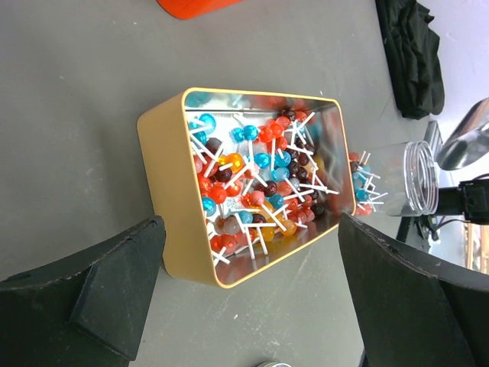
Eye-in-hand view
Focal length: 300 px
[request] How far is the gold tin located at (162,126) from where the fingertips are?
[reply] 3.0 inches
